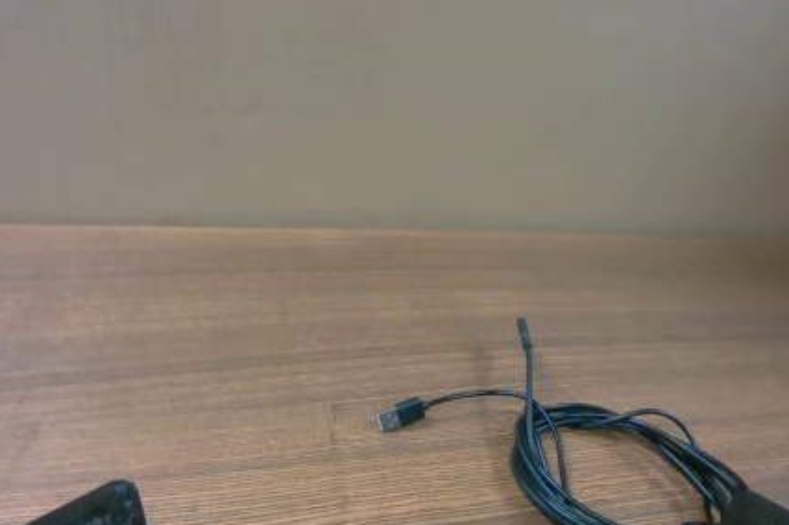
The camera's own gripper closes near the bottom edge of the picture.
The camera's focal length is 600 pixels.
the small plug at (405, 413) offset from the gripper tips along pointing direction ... 23.2 cm
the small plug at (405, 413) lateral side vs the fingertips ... Left
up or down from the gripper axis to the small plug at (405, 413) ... Down
